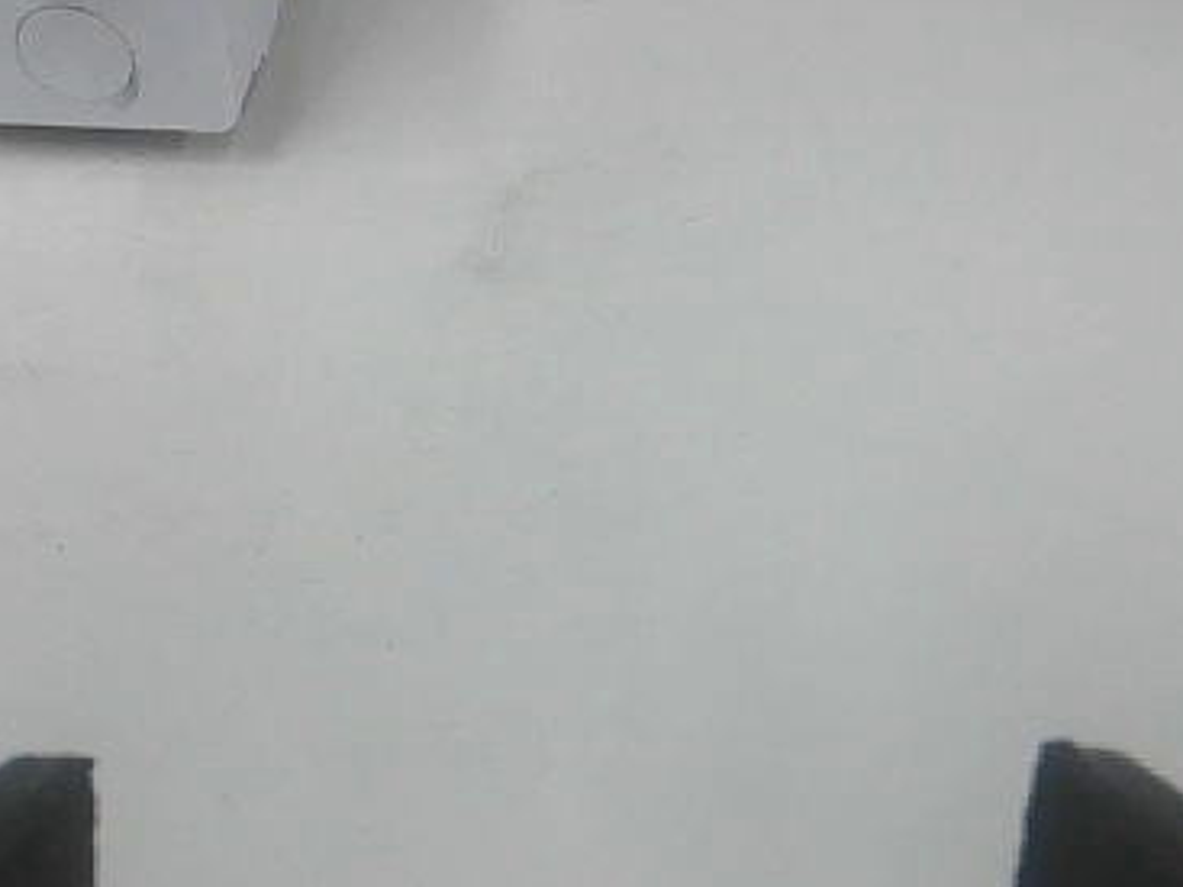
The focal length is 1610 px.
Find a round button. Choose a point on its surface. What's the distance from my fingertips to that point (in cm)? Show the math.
Where the fingertips would meet: at (561, 867), depth: about 12.0 cm
Round button: at (75, 56), depth: about 48.8 cm
Forward = object depth - fingertip depth = 48.8 - 12.0 = 36.8 cm
Right of the fingertips: about -14.6 cm
Down from the fingertips: about -15.0 cm
Total distance = sqrt(forward^2 + right^2 + down^2) = sqrt(36.8^2 + (-14.6)^2 + (-15.0)^2) = 42.3 cm
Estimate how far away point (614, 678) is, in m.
0.397
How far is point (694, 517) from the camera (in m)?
0.431
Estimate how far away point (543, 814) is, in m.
0.373
